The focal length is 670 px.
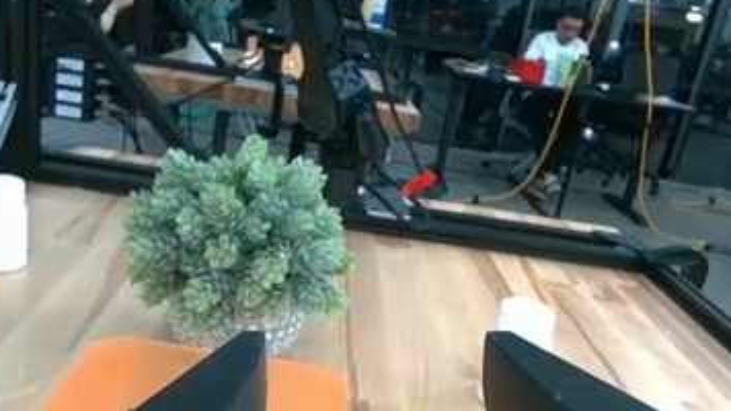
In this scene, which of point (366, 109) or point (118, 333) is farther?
point (366, 109)

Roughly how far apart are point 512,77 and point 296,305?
11.718 feet

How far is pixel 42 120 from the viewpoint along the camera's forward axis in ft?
2.460

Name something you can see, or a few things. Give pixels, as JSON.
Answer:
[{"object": "basket", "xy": [241, 327]}]

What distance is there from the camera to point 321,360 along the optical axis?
47.4cm

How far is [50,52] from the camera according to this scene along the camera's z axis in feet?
2.364

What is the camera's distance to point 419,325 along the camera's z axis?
55.8cm

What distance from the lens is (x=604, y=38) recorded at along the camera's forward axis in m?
4.278

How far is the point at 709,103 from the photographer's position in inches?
178.73

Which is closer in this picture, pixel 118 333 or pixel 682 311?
pixel 118 333

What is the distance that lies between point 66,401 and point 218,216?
0.130 meters

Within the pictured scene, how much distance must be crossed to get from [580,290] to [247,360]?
0.657 m

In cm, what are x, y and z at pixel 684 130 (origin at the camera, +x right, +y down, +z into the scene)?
(208.2, -48.2, 454.2)

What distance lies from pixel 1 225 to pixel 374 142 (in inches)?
15.37

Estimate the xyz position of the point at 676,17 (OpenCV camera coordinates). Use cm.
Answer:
(194.7, -117.2, 440.5)

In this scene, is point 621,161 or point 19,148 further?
point 621,161

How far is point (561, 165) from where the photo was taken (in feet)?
13.610

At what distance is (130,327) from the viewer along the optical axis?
1.539 ft
